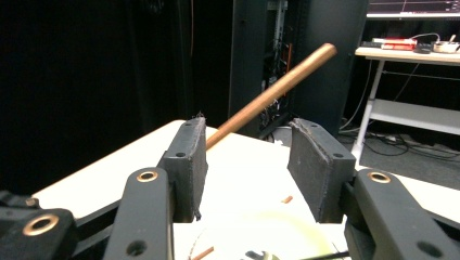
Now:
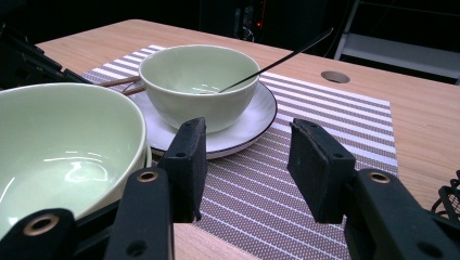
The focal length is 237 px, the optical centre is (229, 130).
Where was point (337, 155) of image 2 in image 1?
on the gripper
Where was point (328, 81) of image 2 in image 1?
hidden
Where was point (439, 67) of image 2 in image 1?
out of view
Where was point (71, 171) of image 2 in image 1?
out of view
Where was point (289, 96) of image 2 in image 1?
hidden
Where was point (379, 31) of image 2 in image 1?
[405, 96]
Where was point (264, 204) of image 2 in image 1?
out of view
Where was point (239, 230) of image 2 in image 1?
out of view
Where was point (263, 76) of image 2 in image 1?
hidden
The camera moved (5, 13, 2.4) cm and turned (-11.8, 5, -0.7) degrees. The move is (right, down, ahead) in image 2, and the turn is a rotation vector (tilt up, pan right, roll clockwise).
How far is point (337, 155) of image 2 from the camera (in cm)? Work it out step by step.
Match in image 1: it moves with the camera, so can't triangulate
Depth by eye ≈ 7.4 cm
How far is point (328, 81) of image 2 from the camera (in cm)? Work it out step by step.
Match in image 1: hidden, so can't triangulate
Depth by eye ≈ 39.6 cm
